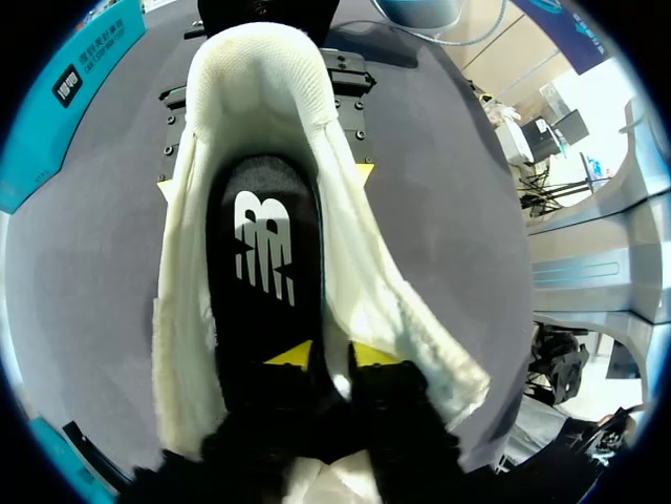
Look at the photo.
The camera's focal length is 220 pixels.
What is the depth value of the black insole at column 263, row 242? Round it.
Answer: 0.11 meters
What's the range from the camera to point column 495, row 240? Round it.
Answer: 0.21 meters
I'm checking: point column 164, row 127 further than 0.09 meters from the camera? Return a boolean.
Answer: true
